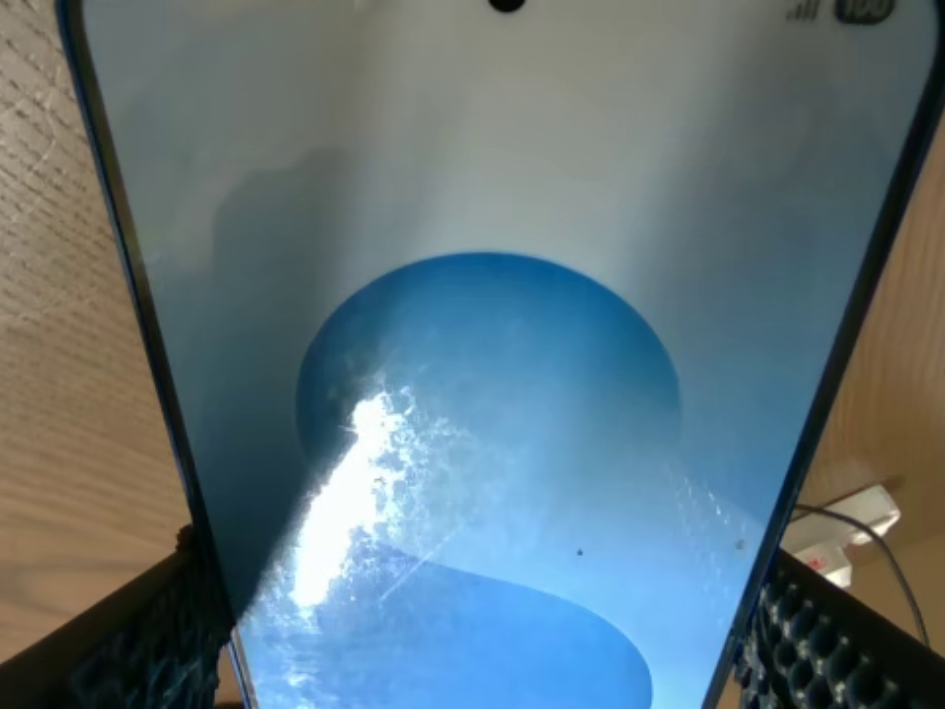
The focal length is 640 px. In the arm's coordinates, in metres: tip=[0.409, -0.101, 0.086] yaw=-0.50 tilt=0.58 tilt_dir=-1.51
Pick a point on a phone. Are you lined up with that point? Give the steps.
Phone: pixel (508, 219)
Going straight down, the gripper lands at: (478, 581)
Error right in the image ~ 0.009 m
Error up in the image ~ 0.054 m
Image right, in the arm's axes = (cos(yaw), sin(yaw)) = (cos(-0.50), sin(-0.50)) = (0.878, -0.479)
Image up, in the arm's axes = (-sin(yaw), cos(yaw)) = (0.479, 0.878)
Move = error right * image right + error up * image up = 0.009 * (0.878, -0.479) + 0.054 * (0.479, 0.878) = (0.034, 0.043) m
Goal = tip + move = (0.409, -0.101) + (0.034, 0.043) = (0.443, -0.058) m
Distance to move = sqrt(0.034**2 + 0.043**2) = 0.055 m
Lined up (within 0.02 m)? 0.055 >= 0.02, so no
